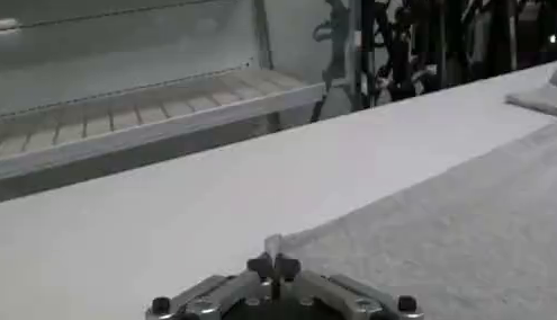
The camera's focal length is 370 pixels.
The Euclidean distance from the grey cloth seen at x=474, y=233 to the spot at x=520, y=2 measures 1496 millimeters.
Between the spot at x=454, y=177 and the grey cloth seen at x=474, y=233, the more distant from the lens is the spot at x=454, y=177.
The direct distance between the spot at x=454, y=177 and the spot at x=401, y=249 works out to 109 millimeters.
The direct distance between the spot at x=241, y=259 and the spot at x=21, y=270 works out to 156 millimeters.
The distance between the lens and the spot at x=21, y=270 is 242 millimeters.
